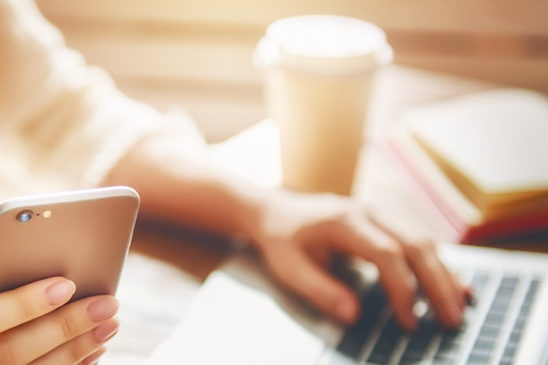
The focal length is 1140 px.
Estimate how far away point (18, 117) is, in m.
0.891
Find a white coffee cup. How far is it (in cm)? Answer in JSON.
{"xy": [319, 94], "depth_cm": 79.6}
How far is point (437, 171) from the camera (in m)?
0.861
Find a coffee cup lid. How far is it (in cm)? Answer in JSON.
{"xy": [323, 45], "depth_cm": 79.5}
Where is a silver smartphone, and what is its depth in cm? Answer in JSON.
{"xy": [61, 240], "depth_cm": 55.9}
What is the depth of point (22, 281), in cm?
56.2
